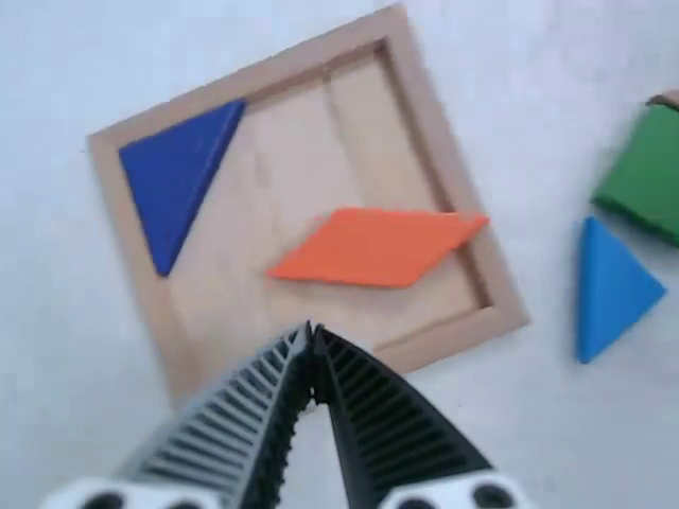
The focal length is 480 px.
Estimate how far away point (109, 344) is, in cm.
17.9
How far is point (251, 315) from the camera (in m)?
0.167
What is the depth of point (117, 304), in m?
0.179
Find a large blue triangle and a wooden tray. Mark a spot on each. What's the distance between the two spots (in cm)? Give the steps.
Large blue triangle: at (171, 164), depth: about 17.0 cm
Wooden tray: at (343, 126), depth: about 16.3 cm
Gap across the image: about 6.1 cm
Depth gap = 17.0 - 16.3 = 0.7 cm
Straight-line distance = sqrt(gap across the image^2 + depth gap^2) = sqrt(6.1^2 + 0.7^2) = 6.1 cm
